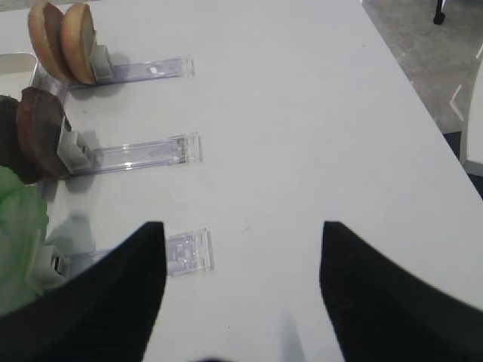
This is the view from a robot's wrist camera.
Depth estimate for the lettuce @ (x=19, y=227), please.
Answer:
280 mm
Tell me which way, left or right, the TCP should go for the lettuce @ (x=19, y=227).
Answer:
left
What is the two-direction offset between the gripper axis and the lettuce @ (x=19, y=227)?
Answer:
left 168 mm / down 75 mm
